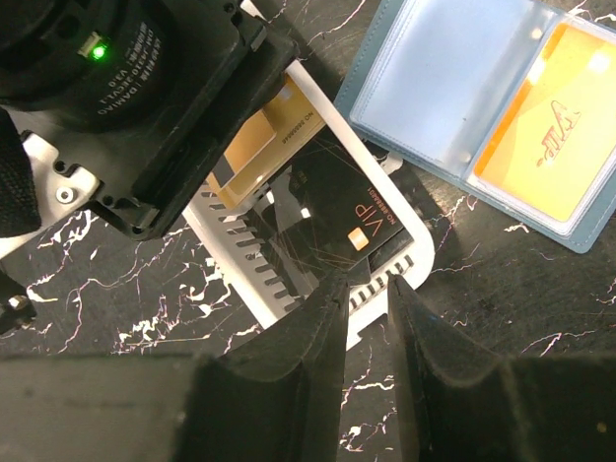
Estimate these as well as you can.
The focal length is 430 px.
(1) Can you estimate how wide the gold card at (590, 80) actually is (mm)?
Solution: 55
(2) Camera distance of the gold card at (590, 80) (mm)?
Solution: 207
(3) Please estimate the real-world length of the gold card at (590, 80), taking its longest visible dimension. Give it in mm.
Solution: 86
